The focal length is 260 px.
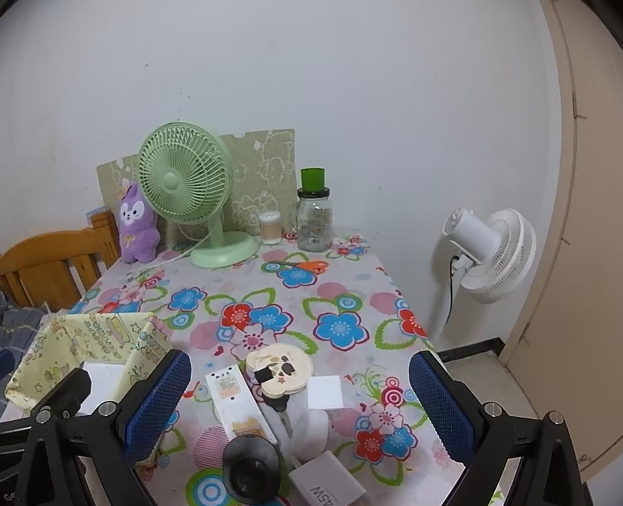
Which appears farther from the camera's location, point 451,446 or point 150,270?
point 150,270

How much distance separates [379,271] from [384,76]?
0.52 m

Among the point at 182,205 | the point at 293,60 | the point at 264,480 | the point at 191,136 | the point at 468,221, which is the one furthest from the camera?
the point at 468,221

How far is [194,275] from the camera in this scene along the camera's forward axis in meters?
0.53

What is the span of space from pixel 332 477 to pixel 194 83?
0.80m

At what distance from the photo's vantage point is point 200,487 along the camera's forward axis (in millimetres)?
159

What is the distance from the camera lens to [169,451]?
0.622 feet

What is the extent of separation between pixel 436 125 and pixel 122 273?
3.106 feet

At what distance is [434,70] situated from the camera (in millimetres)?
560

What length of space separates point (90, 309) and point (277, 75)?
2.308ft

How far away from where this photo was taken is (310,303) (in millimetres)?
434

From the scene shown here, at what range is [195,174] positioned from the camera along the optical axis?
428mm

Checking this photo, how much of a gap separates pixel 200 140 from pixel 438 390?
1.594 feet

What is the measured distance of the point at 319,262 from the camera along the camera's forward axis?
56.3 cm

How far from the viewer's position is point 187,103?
551 millimetres

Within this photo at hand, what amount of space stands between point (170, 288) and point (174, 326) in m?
0.14

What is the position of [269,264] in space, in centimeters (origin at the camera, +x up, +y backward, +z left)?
(-2.5, -56.5, 9.1)

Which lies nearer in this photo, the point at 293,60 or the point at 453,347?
the point at 293,60

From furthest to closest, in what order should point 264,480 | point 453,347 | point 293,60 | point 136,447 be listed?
1. point 453,347
2. point 293,60
3. point 264,480
4. point 136,447

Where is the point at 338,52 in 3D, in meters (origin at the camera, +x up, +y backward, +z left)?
(0.519, -0.532, -0.076)

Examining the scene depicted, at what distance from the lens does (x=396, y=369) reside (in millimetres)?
300

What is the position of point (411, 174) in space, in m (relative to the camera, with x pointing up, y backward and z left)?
(0.230, -0.699, -0.288)
